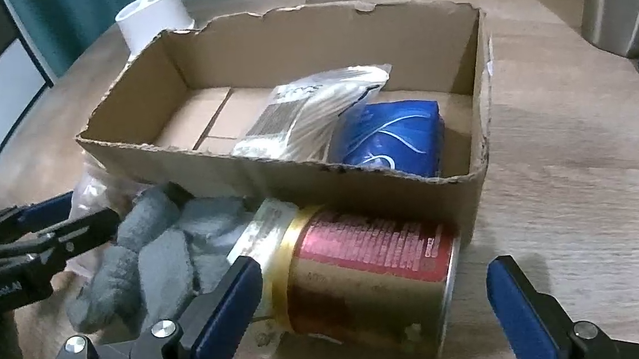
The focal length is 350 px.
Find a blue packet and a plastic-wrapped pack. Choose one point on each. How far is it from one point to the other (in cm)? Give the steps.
Blue packet: pixel (398, 136), depth ~ 18.0 cm
Plastic-wrapped pack: pixel (302, 116), depth ~ 17.5 cm
Offset in the image plane ~ 5.1 cm
Depth offset = 18.0 - 17.5 = 0.5 cm
Straight-line distance = sqrt(offset in the image plane**2 + depth offset**2) = sqrt(5.1**2 + 0.5**2) = 5.1 cm
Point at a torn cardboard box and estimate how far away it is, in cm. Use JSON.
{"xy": [175, 113], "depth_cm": 26.7}
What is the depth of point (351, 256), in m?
0.11
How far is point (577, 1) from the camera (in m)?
0.31
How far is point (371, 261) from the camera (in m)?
0.11
